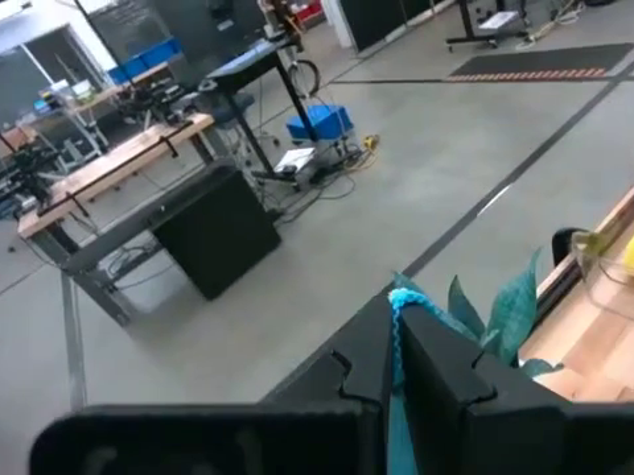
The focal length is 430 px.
Q1. How far away does the spot at 404,67 sit from the point where this was shot?
A1. 4.73 meters

Q2. How far are the spot at 404,67 and the spot at 408,205 from each other?
A2. 2.76 meters

Q3. What's the camera depth reading for the spot at 481,140?
A3. 2.82 meters

Q4. Distance of the spot at 340,318 from camera < 1.5 meters?
A4. No

Q5. I need to know which is nearer the camera, the spot at 178,243 or the spot at 394,96.
A5. The spot at 178,243

Q6. For this image, determine the depth of the spot at 408,205.
A6. 2.60 meters

Q7. Can you tell how far the spot at 460,77 is from the camera?
A7. 3.85 meters

